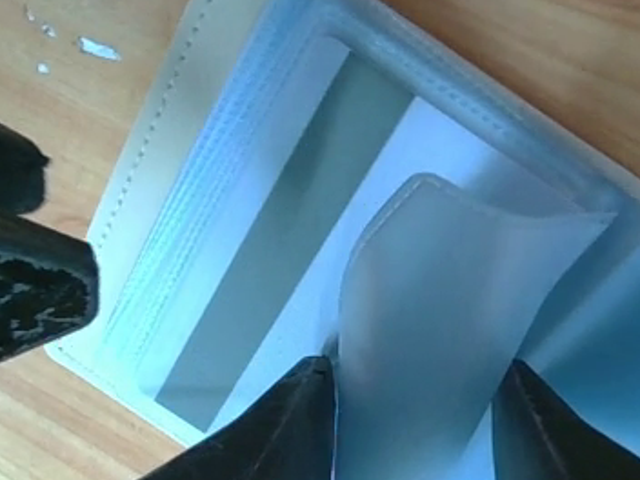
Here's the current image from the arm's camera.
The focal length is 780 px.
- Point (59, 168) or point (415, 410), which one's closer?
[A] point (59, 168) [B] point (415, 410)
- B
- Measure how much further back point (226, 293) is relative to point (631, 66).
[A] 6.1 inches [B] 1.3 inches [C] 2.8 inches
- B
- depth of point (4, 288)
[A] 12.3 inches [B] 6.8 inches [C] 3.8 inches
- C
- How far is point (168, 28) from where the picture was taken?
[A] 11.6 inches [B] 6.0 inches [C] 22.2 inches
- B
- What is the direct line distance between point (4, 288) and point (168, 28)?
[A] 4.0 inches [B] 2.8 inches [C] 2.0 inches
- B
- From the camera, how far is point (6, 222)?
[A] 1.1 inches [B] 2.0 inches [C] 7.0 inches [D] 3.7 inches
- D
